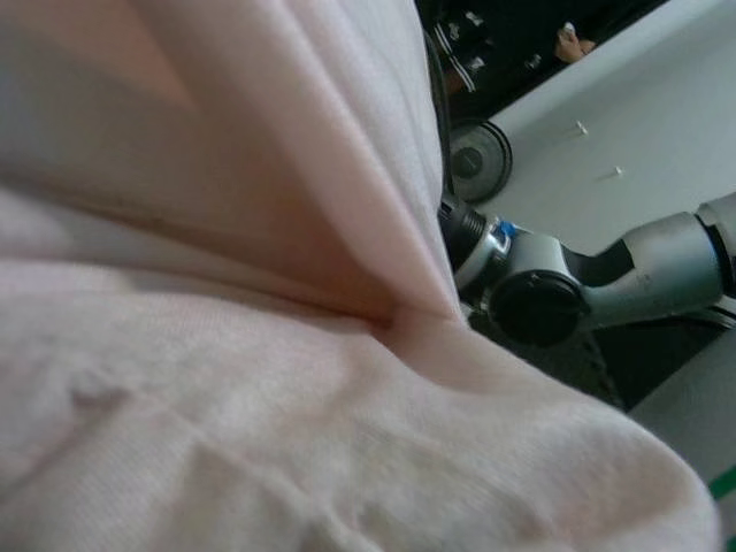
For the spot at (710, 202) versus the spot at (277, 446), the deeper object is the spot at (710, 202).
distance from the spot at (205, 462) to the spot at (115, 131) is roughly 0.069 meters
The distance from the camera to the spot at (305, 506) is 0.072 meters.
